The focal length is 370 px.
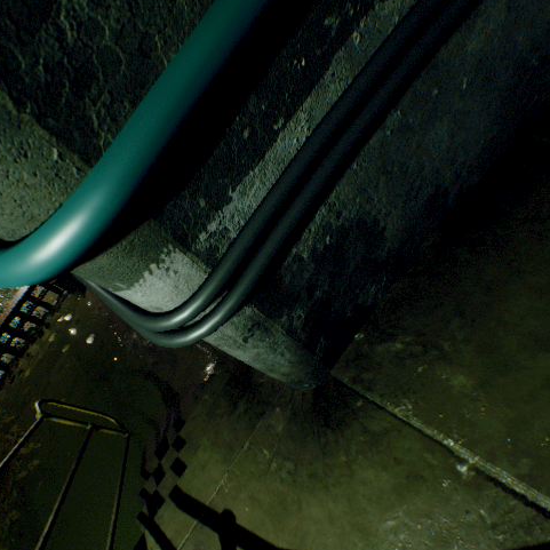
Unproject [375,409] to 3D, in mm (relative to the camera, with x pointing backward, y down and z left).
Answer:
(-1876, 698, -510)

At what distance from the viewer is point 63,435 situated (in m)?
4.40

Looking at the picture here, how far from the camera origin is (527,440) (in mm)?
1549

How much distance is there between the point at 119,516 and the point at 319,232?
3.67 metres

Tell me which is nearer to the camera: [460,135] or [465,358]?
[465,358]

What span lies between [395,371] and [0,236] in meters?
1.79

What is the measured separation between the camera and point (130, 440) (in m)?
3.82

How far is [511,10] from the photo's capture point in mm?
1749

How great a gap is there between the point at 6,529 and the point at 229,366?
3.84m

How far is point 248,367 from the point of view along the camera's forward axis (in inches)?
101

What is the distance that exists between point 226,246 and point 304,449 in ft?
4.25

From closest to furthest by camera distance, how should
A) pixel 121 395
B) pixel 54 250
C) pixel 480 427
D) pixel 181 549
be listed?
pixel 54 250 < pixel 480 427 < pixel 181 549 < pixel 121 395

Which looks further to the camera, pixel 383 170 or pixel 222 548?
pixel 222 548

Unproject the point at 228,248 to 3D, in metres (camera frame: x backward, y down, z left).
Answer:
(-1.24, -0.08, 0.16)

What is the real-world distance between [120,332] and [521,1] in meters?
4.48

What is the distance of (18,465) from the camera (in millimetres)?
4537

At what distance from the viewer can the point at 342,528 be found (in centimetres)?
166

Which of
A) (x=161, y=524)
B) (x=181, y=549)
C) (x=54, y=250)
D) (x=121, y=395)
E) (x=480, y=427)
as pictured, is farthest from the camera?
(x=121, y=395)

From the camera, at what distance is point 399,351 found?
77.8 inches

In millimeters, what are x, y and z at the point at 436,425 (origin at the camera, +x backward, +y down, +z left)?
(-1720, 708, -743)

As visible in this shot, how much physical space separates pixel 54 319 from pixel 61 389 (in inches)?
52.6

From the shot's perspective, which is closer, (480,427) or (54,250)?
(54,250)

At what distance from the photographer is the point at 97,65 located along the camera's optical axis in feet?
2.60
